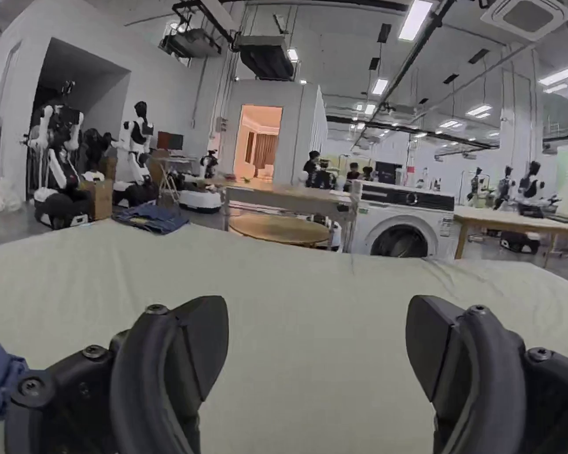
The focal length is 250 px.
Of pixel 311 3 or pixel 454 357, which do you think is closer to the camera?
pixel 454 357

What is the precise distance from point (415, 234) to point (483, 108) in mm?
7351

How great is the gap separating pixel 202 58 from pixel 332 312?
6820 mm

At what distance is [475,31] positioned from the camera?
3709 millimetres

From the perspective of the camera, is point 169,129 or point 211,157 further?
point 169,129

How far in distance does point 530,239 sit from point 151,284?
476.9 cm

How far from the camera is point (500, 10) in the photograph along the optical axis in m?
1.416

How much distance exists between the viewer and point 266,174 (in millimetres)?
6874

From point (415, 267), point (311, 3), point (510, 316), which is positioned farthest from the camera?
point (311, 3)

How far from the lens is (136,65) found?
3698mm

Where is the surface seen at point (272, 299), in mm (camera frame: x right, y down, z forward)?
(-28, 171, 578)

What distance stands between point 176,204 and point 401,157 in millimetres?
6646

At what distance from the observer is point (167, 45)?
14.509ft

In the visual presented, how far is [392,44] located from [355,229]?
770.8cm

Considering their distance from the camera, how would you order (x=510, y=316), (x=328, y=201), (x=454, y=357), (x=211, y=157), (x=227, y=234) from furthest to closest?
(x=211, y=157) > (x=328, y=201) > (x=227, y=234) > (x=510, y=316) > (x=454, y=357)

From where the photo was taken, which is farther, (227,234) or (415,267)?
(227,234)

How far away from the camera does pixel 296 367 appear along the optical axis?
14.55 inches

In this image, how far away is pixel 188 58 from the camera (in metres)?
5.254

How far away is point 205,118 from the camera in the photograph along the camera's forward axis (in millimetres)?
5606

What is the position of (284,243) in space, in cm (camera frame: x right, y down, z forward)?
(0.3, 9.9, 153.8)

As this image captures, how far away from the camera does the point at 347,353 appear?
1.329 ft

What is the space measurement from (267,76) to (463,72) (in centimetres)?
698.2

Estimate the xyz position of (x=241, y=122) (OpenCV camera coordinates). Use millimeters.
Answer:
(-1209, -2765, 6291)
